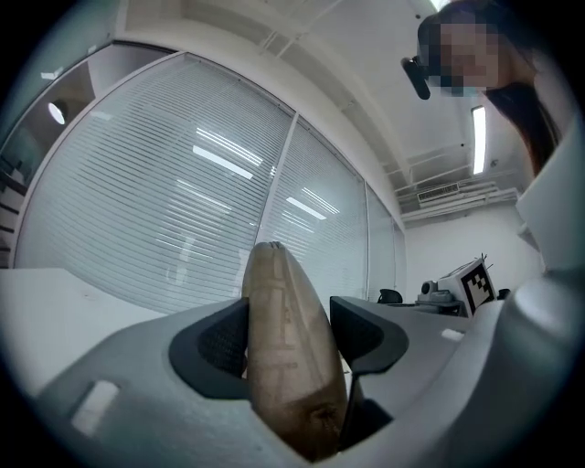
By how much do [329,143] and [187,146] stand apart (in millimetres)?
1168

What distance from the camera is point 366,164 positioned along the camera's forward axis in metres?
1.73

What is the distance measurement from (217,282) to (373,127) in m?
2.78

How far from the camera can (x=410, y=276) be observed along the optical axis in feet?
7.82

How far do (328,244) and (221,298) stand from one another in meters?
0.70

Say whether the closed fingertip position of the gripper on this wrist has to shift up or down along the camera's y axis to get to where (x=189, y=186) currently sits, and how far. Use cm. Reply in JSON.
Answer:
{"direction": "up", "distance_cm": 23.4}

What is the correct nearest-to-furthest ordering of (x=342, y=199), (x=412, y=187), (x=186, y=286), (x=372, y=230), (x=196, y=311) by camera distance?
(x=196, y=311), (x=186, y=286), (x=342, y=199), (x=372, y=230), (x=412, y=187)

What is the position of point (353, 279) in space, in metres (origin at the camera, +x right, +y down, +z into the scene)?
(0.494, 0.381, 1.023)

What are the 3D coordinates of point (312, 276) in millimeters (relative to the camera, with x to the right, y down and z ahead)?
(118, 258, 769)

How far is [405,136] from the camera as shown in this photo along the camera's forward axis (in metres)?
1.66

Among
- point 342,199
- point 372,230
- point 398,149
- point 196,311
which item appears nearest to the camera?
point 196,311

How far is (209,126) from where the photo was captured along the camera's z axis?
540 millimetres

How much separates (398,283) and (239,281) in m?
2.57

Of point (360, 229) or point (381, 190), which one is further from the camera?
point (381, 190)

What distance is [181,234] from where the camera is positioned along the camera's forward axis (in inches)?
16.67

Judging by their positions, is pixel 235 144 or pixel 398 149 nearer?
pixel 235 144

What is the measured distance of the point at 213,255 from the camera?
0.48 m

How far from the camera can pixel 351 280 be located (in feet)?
3.29

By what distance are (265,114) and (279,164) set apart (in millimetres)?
446

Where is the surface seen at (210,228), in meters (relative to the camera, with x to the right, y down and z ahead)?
(-0.318, -0.015, 0.496)

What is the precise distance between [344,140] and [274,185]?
1.28 m

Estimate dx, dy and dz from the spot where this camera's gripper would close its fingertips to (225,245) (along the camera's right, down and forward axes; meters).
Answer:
(-0.274, 0.001, 0.410)

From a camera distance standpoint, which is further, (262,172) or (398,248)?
(398,248)

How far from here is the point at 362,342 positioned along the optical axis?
6.1 centimetres

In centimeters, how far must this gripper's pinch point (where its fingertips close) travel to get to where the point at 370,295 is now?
141.5

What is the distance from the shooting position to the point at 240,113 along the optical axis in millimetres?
665

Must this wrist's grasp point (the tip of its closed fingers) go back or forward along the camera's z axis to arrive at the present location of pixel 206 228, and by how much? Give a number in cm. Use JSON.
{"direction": "forward", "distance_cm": 37.5}
